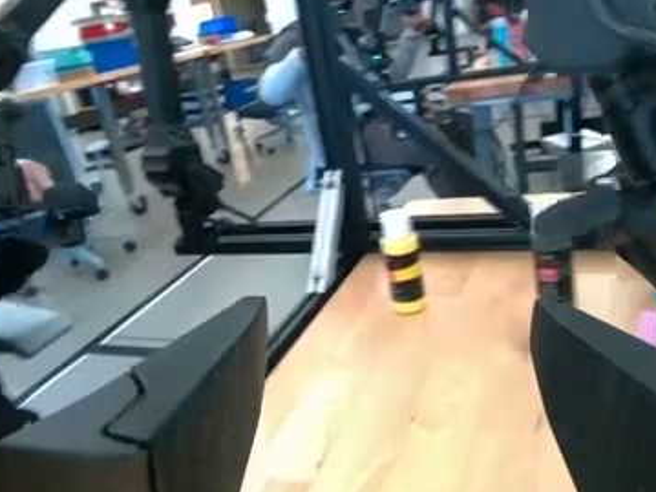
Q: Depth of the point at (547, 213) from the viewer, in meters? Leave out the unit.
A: 0.345
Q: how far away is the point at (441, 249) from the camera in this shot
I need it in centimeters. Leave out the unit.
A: 70.3
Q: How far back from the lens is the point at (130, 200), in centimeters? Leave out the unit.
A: 398.4
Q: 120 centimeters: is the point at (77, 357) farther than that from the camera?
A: Yes.
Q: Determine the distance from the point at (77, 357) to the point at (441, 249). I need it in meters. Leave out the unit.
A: 2.120
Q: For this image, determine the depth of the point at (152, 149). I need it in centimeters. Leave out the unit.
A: 78.0
